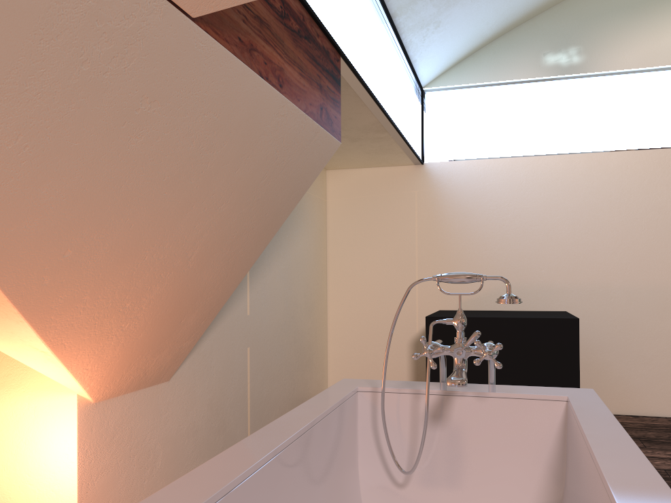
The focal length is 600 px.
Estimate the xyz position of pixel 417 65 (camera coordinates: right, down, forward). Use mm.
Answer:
(592, -1348, 4434)

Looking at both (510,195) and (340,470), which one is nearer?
(340,470)

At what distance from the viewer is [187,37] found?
134 centimetres

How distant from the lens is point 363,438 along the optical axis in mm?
1868

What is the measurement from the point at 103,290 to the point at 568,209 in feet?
12.1

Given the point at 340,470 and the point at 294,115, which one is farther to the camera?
the point at 294,115

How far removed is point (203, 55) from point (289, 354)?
292 centimetres

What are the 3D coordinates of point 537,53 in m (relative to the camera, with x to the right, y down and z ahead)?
(1.54, -1.51, 4.67)

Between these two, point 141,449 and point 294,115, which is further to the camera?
point 141,449

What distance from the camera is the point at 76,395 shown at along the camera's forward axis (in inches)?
81.8

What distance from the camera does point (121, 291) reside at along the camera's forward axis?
1.80m

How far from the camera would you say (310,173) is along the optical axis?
241 cm

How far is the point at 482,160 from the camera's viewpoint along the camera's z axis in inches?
185

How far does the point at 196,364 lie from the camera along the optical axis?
2873 millimetres

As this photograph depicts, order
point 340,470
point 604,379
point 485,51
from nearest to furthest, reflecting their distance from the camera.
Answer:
1. point 340,470
2. point 604,379
3. point 485,51

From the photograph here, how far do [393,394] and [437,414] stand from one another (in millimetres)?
149

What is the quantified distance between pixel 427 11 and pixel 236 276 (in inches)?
90.0

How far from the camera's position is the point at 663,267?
430cm

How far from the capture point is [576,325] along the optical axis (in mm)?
3404

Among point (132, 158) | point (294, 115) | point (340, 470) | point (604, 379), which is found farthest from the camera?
point (604, 379)

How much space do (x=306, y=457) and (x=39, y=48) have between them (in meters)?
1.00

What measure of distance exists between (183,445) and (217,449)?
366mm

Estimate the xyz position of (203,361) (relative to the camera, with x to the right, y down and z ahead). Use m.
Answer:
(-0.65, 0.54, 2.94)
